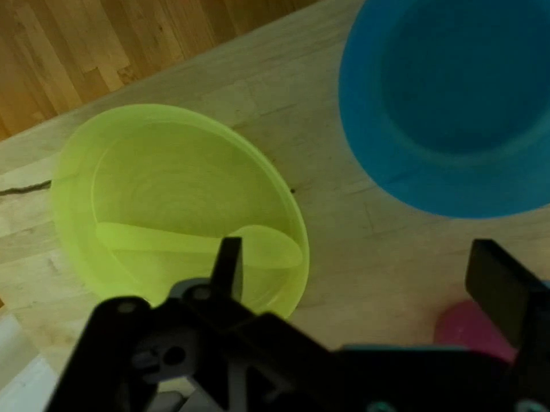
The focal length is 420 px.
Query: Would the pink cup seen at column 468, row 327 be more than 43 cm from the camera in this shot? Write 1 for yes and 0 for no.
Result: 0
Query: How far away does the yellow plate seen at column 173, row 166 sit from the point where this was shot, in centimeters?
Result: Estimated at 27.8 cm.
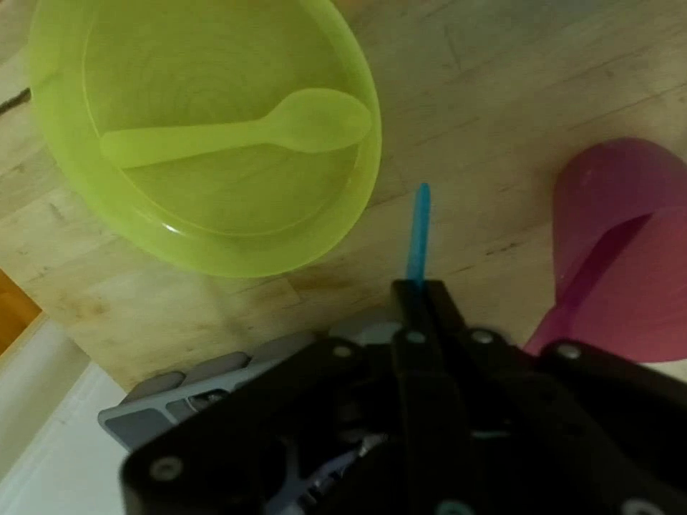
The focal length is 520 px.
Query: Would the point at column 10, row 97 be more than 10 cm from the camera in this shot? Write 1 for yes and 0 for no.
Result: 1
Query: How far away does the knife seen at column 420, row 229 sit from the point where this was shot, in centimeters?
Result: Estimated at 17.5 cm.
